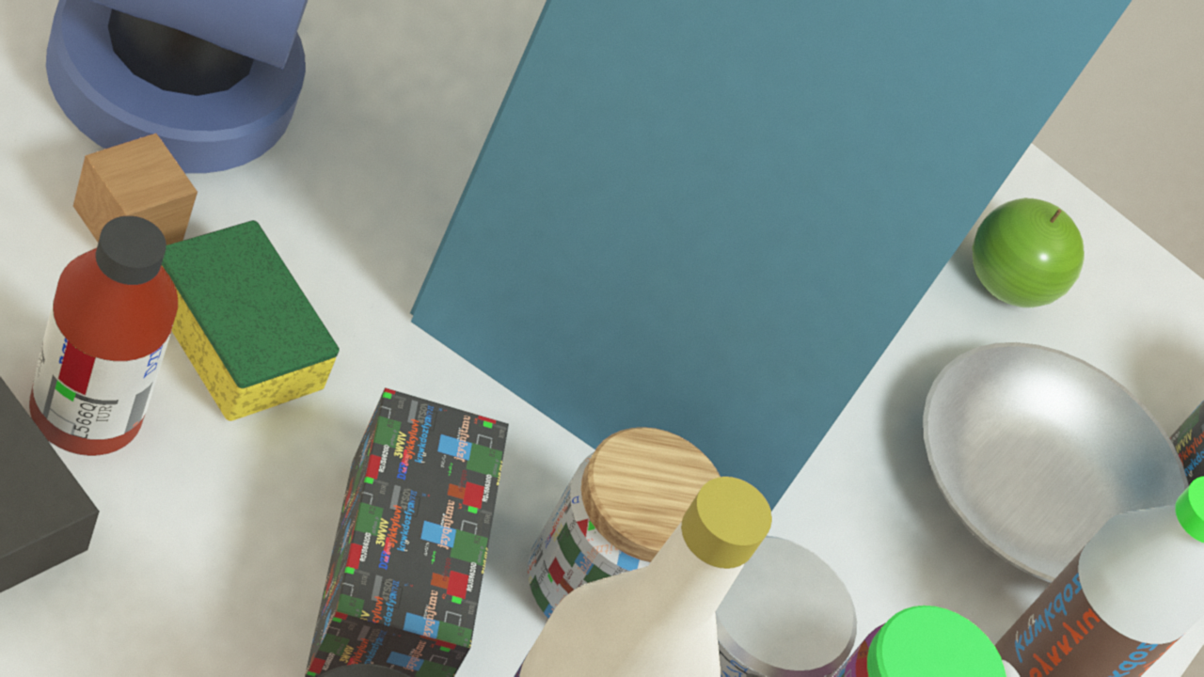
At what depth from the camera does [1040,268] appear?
4.564 ft

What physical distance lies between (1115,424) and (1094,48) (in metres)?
0.46

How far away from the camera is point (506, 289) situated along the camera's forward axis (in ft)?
4.02

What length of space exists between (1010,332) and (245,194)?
463mm

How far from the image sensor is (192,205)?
1.24 metres

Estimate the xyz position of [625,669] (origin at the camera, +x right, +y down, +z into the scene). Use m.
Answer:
(0.009, 0.130, 0.932)

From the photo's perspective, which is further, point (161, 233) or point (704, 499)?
point (161, 233)

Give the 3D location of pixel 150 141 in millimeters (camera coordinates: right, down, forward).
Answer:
(-236, -103, 1238)

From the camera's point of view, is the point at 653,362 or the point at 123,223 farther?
the point at 653,362

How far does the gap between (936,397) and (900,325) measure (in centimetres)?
23.3

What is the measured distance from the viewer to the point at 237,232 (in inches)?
48.40

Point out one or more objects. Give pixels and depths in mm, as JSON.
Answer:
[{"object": "box", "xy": [411, 541], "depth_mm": 1112}, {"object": "bowl", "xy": [1042, 451], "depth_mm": 1367}]

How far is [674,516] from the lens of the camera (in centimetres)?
113.5

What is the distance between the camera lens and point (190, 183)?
1230mm

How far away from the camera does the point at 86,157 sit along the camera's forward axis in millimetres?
1219

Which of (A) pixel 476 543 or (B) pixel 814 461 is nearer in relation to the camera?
(A) pixel 476 543

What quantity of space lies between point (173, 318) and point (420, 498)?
5.66 inches

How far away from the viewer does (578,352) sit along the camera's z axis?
122.7 cm
